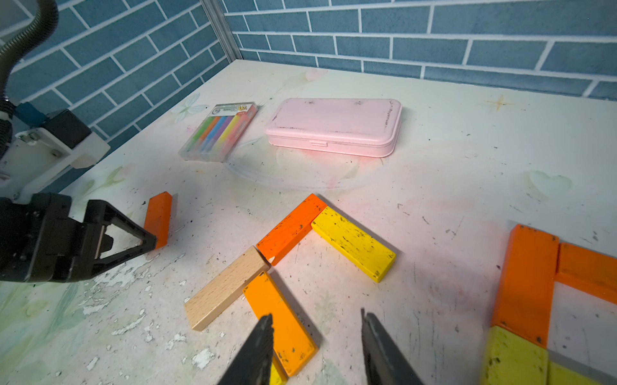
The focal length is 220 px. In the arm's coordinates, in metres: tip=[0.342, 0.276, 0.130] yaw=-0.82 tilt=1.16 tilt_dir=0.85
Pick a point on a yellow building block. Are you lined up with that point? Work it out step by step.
Yellow building block: pixel (356, 245)
Spot straight below the gripper: (344, 355)
Offset right in the picture ≈ 0.022 m
Offset up in the picture ≈ 0.085 m
Picture right, in the arm's axes = (cos(yaw), sin(yaw)) = (cos(-0.82), sin(-0.82)) = (0.682, -0.731)
Picture up, in the arm's axes = (-sin(yaw), cos(yaw)) = (0.731, 0.682)
Move = offset right × picture right + offset up × picture up = 0.022 × (0.682, -0.731) + 0.085 × (0.731, 0.682) = (0.077, 0.042) m
Goal = tip + move = (0.342, 0.276) + (0.077, 0.042) = (0.419, 0.318) m
Distance to move = √(0.077² + 0.042²) = 0.088 m
Lined up (within 0.02 m)? 0.088 ≥ 0.02, so no
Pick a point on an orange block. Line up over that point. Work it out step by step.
Orange block: pixel (523, 301)
Spot straight below the gripper: (344, 355)
Offset right in the picture ≈ 0.141 m
Offset up in the picture ≈ 0.029 m
Picture right, in the arm's axes = (cos(yaw), sin(yaw)) = (cos(-0.82), sin(-0.82)) = (0.682, -0.731)
Picture up, in the arm's axes = (-sin(yaw), cos(yaw)) = (0.731, 0.682)
Move = offset right × picture right + offset up × picture up = 0.141 × (0.682, -0.731) + 0.029 × (0.731, 0.682) = (0.117, -0.083) m
Goal = tip + move = (0.342, 0.276) + (0.117, -0.083) = (0.459, 0.193) m
Distance to move = √(0.117² + (-0.083)²) = 0.143 m
Lined up before moving (within 0.02 m)? 0.143 ≥ 0.02, so no
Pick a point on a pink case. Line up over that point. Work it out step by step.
Pink case: pixel (345, 126)
Spot straight below the gripper: (344, 355)
Offset right in the picture ≈ 0.028 m
Offset up in the picture ≈ 0.244 m
Picture right, in the arm's axes = (cos(yaw), sin(yaw)) = (cos(-0.82), sin(-0.82)) = (0.682, -0.731)
Picture up, in the arm's axes = (-sin(yaw), cos(yaw)) = (0.731, 0.682)
Move = offset right × picture right + offset up × picture up = 0.028 × (0.682, -0.731) + 0.244 × (0.731, 0.682) = (0.197, 0.146) m
Goal = tip + move = (0.342, 0.276) + (0.197, 0.146) = (0.539, 0.422) m
Distance to move = √(0.197² + 0.146²) = 0.245 m
Lined up before moving (within 0.02 m)? 0.245 ≥ 0.02, so no
